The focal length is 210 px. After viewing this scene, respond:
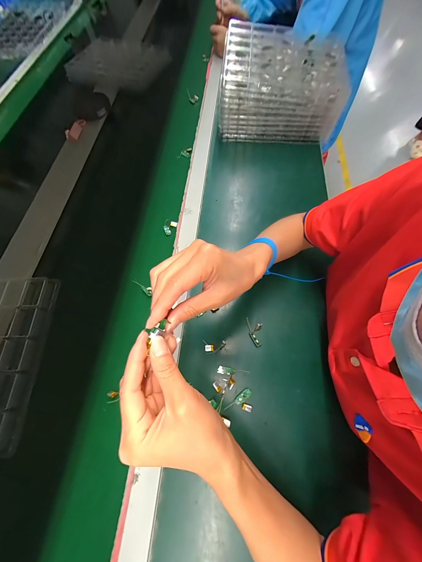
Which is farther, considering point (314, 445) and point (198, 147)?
point (198, 147)

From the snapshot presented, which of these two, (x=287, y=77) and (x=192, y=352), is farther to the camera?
(x=287, y=77)

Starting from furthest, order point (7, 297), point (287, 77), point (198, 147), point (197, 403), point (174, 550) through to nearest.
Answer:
1. point (198, 147)
2. point (287, 77)
3. point (7, 297)
4. point (174, 550)
5. point (197, 403)

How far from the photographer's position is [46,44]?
822 millimetres

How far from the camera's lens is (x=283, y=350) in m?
0.367

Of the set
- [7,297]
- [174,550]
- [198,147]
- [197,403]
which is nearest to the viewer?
[197,403]

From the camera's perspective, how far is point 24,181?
972mm

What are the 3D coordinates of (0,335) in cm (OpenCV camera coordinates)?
(-37.8, 9.7, 37.8)

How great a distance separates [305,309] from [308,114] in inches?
18.46

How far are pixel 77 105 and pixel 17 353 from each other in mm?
796

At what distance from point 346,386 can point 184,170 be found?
60.9 cm

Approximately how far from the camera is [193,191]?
0.520 meters

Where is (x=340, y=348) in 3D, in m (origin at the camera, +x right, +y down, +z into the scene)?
(0.184, 0.096, 0.298)

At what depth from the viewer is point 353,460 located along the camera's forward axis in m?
0.311

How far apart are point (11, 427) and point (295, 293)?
20.65 inches

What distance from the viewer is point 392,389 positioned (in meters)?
0.195

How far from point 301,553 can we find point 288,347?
22.6cm

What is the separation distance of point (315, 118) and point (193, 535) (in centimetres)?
81.4

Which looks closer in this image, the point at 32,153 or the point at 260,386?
the point at 260,386

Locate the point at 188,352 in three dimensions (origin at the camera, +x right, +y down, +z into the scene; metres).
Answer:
(-0.040, 0.124, 0.367)

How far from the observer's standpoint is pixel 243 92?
0.487 meters

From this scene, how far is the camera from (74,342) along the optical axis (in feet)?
2.015

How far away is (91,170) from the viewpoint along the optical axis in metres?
0.628
